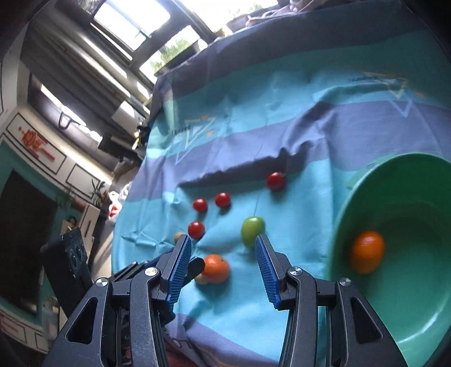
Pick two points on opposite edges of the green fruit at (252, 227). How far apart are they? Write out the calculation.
True span ≈ 4.0 cm
Edge pixels: (243, 241), (260, 217)
Span in the image = √((260 − 243)² + (241 − 217)²) = 29 px
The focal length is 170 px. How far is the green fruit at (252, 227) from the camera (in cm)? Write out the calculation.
Distance from the camera = focal length × true span / span in the image = 170 × 4.0 / 29 = 23.4 cm
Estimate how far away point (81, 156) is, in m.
1.788
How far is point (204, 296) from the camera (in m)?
0.224
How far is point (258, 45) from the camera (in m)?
0.373
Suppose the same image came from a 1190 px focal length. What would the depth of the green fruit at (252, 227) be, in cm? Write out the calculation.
Distance from the camera = focal length × true span / span in the image = 1190 × 4.0 / 29 = 164.1 cm
